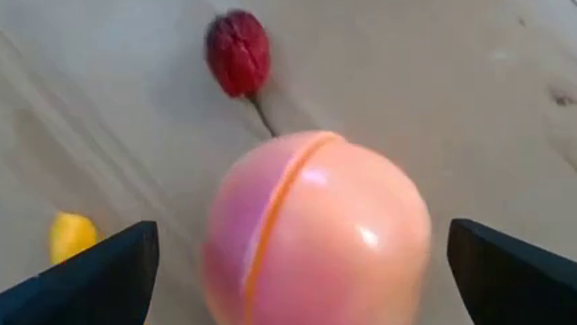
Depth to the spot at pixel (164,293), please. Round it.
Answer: About 5 inches.
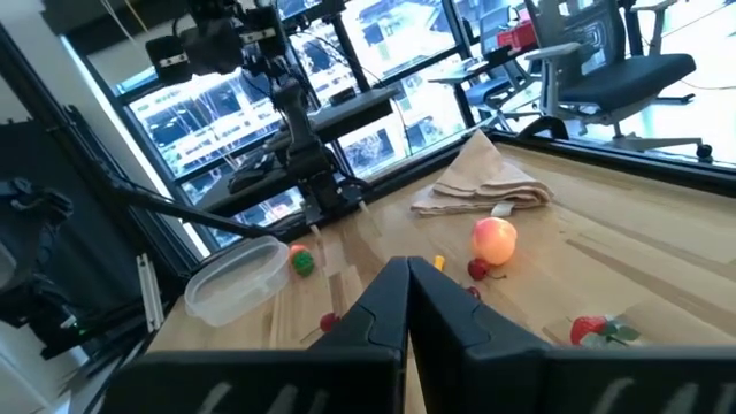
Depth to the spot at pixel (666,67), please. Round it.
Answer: About 74 inches.
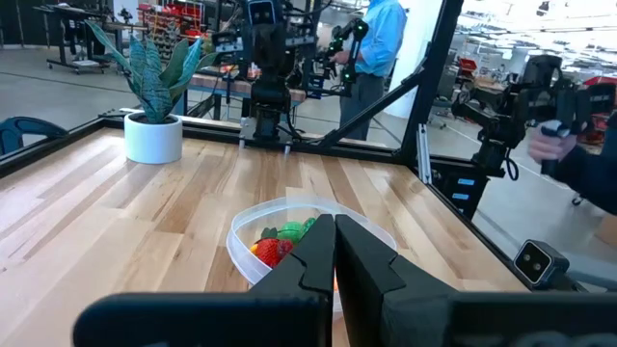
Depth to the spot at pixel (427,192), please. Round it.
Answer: About 26 inches.
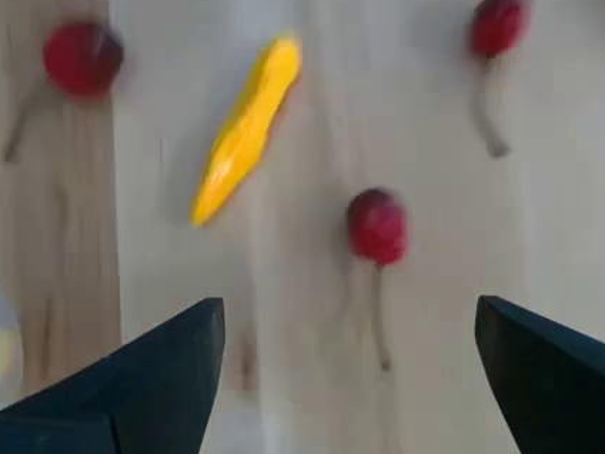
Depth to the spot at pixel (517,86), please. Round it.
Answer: About 6 inches.
